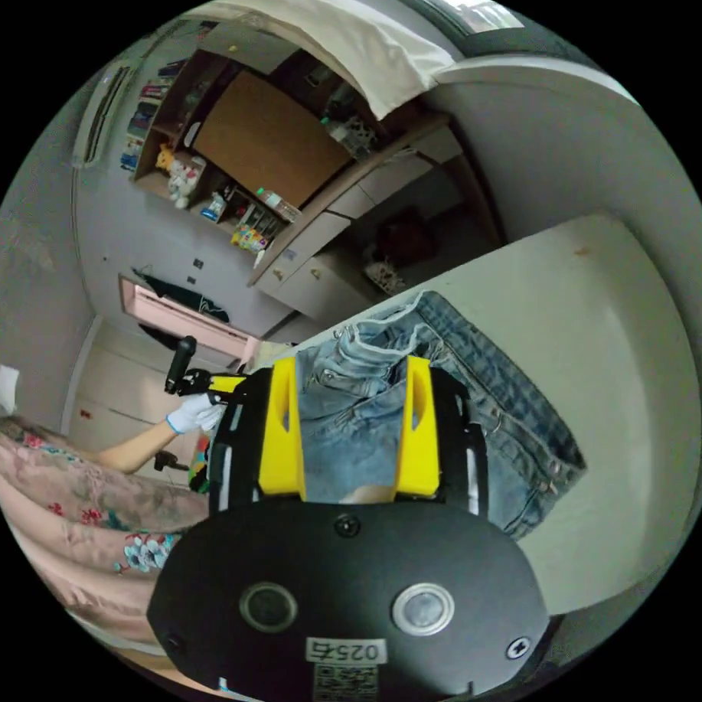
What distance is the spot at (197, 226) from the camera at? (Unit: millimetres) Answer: 1225 mm
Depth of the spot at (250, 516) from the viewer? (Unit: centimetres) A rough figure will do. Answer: 4 cm
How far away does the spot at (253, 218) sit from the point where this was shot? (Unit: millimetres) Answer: 1100 mm
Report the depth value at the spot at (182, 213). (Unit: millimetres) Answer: 1095 mm
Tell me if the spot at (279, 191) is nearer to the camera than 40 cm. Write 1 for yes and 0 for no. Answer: 0
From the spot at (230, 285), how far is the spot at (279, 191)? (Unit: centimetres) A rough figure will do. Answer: 123 cm
